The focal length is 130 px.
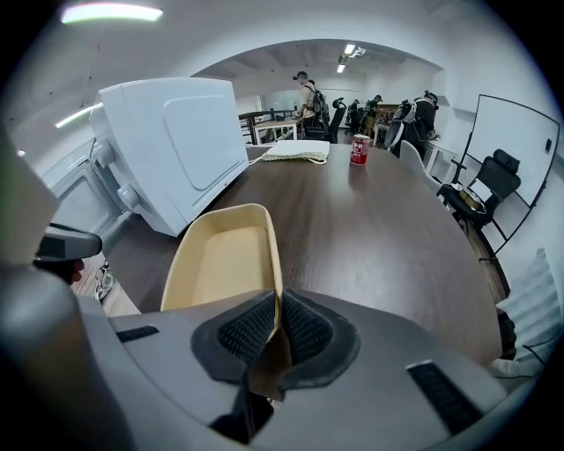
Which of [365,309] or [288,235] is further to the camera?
[288,235]

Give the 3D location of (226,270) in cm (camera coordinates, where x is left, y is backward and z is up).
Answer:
(6.7, -15.2, -5.9)

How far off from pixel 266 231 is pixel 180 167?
6.86 inches

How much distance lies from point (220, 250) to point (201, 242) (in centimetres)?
3.1

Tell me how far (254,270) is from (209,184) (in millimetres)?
200

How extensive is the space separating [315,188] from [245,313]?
265 millimetres

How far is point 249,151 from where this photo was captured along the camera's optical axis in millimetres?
575

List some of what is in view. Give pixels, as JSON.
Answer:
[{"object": "black office chair", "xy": [495, 176]}, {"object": "whiteboard", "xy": [520, 132]}]

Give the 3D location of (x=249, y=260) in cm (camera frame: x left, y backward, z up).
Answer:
(3.8, -15.8, -4.6)

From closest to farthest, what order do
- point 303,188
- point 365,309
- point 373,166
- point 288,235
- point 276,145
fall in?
point 365,309, point 288,235, point 303,188, point 373,166, point 276,145

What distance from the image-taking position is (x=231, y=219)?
18.6cm

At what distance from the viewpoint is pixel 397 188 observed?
0.842 feet

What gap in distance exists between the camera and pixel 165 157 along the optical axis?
0.15 m

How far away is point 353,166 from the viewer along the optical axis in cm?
35.1

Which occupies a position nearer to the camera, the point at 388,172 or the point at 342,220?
the point at 342,220

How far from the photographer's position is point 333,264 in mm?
151

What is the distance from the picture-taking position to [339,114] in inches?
61.19

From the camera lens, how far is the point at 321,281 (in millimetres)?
138
